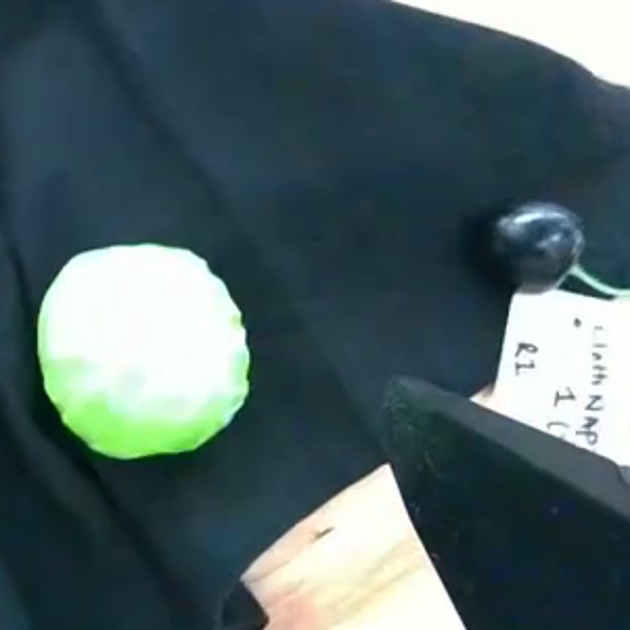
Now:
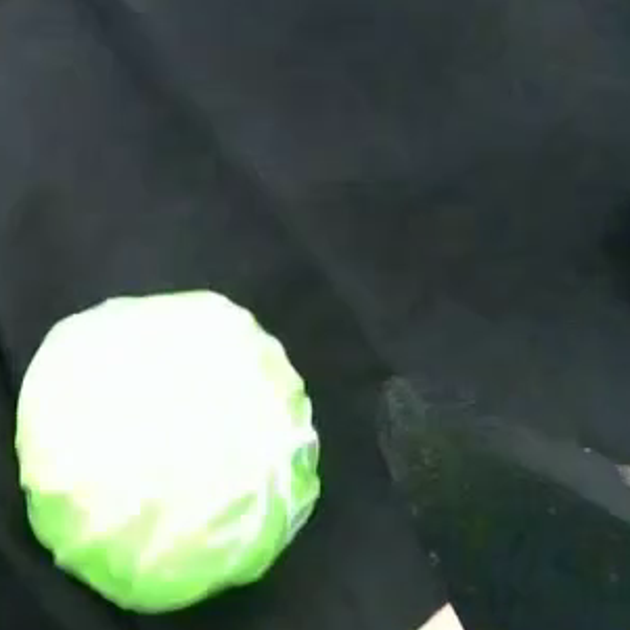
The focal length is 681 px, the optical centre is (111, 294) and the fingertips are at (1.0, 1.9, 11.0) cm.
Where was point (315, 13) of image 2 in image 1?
[255, 66]
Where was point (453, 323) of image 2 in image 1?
[344, 291]
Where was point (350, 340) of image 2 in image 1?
[276, 295]
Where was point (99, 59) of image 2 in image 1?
[107, 81]
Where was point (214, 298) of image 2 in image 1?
[181, 252]
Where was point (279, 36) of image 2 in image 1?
[231, 79]
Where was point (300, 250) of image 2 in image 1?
[242, 229]
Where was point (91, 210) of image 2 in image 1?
[97, 185]
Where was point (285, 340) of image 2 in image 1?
[228, 281]
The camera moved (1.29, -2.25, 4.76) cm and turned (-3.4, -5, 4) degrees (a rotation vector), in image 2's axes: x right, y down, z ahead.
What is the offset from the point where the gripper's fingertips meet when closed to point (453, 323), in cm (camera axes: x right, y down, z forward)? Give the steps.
In image 1: (344, 291)
Lens distortion: small
Without the rotation = (344, 291) rotated by (3.4, 5, -4) degrees = (411, 231)
Parallax in y = 231 - 323 = -92 px
Pixels from centre = 231 - 294 = -63 px
Depth = (focal length · move down - pixels from centre · move ahead) / parallax = (681 · (-2.25) - (-63) · 4.76) / (-92) = (-1532.25 - (-299.88)) / (-92) = -1232.37 / (-92) = 13.4 cm
Right of the camera = (x - centre x) · depth / focal length = (453 - 111) · 13.4 / 681 = 6.7 cm
Down from the camera = (y - centre y) · depth / focal length = (323 - 294) · 13.4 / 681 = 0.6 cm
From the fingertips = (right, down, depth) - fingertips = (6.7, 0.6, 13.4) - (1.0, 1.9, 11.0) = (5.7, -1.3, 2.4) cm
Between the fingers? no
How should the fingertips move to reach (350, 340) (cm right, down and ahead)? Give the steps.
In image 1: (276, 295)
Lens distortion: small
Without the rotation = (276, 295) rotated by (3.4, 5, -4) degrees = (339, 240)
Parallax in y = 240 - 340 = -100 px
Pixels from centre = 240 - 294 = -54 px
Depth = (focal length · move down - pixels from centre · move ahead) / parallax = (681 · (-2.25) - (-54) · 4.76) / (-100) = (-1532.25 - (-257.04)) / (-100) = -1275.21 / (-100) = 12.8 cm
Right of the camera = (x - centre x) · depth / focal length = (350 - 111) · 12.8 / 681 = 4.5 cm
Down from the camera = (y - centre y) · depth / focal length = (340 - 294) · 12.8 / 681 = 0.9 cm
From the fingertips = (right, down, depth) - fingertips = (4.5, 0.9, 12.8) - (1.0, 1.9, 11.0) = (3.5, -1.0, 1.8) cm
Between the fingers? no
